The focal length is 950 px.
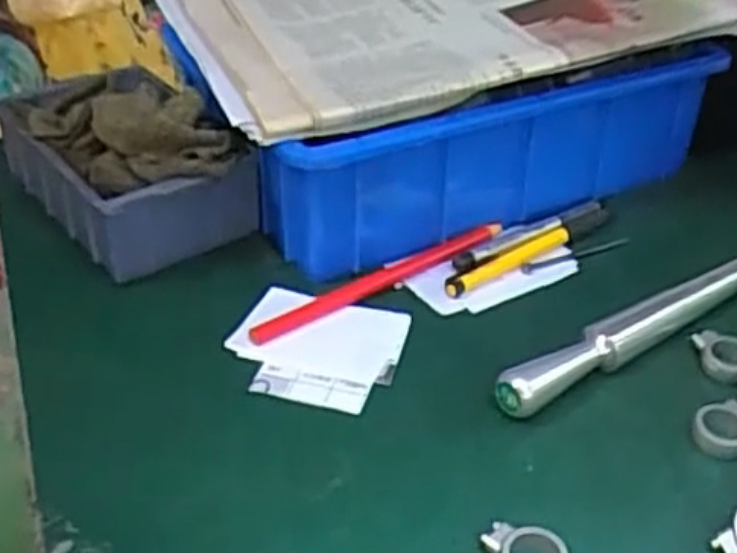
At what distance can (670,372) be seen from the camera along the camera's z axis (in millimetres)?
459

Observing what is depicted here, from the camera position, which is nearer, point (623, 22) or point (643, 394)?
point (643, 394)

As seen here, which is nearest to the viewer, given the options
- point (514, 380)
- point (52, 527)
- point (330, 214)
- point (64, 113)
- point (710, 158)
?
point (52, 527)

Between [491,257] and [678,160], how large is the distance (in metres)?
0.166

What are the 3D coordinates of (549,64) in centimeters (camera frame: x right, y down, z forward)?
(9.2, -10.8, 48.3)

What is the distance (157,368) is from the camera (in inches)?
18.40

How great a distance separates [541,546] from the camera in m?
0.362

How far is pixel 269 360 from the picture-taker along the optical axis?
0.461m

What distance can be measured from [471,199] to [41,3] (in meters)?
1.498

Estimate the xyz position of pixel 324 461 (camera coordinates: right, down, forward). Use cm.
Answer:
(-1.9, 7.9, 41.0)

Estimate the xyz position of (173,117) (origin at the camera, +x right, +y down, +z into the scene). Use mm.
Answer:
(-100, -82, 497)

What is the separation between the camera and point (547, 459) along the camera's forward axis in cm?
41.5

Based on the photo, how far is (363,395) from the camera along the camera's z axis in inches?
17.51

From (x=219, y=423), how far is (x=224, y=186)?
0.439 feet

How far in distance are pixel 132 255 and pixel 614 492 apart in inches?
10.63

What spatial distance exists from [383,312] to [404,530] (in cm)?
13.7

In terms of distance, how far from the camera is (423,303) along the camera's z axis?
1.654 feet

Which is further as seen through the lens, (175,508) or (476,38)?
(476,38)

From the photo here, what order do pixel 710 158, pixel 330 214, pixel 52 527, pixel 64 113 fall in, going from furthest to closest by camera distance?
pixel 710 158, pixel 64 113, pixel 330 214, pixel 52 527

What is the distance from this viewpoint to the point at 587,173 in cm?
57.2

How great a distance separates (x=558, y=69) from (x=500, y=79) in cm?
3.5

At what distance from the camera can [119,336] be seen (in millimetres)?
483

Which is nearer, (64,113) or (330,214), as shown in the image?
(330,214)
